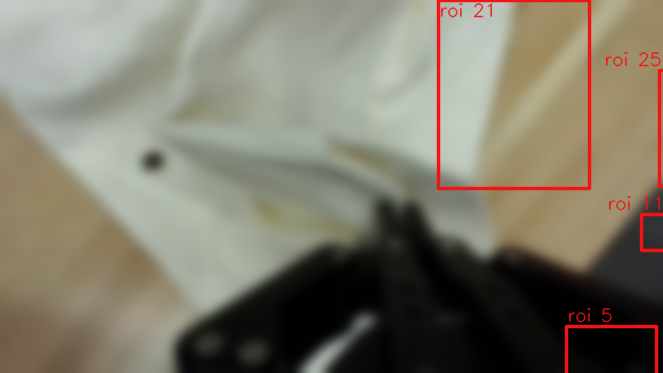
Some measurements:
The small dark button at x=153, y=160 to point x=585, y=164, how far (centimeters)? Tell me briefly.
About 38.8 cm.
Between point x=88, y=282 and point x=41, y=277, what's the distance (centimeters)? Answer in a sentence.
They're about 3.0 cm apart.
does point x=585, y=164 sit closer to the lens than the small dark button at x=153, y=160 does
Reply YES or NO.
NO
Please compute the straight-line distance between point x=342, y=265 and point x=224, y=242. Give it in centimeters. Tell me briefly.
Roughly 19.0 cm in a straight line.
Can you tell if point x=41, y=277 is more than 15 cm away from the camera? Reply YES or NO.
YES
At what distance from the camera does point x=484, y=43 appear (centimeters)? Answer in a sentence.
The camera is 28.2 cm from point x=484, y=43.
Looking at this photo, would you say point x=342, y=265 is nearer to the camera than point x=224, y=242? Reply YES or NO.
YES
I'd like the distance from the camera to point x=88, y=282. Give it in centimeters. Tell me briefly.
Roughly 28.1 cm from the viewpoint.
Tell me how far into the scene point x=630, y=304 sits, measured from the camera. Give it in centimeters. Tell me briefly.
9.8 cm from the camera.
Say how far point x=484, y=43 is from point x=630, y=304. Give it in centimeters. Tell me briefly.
Just about 23.2 cm.
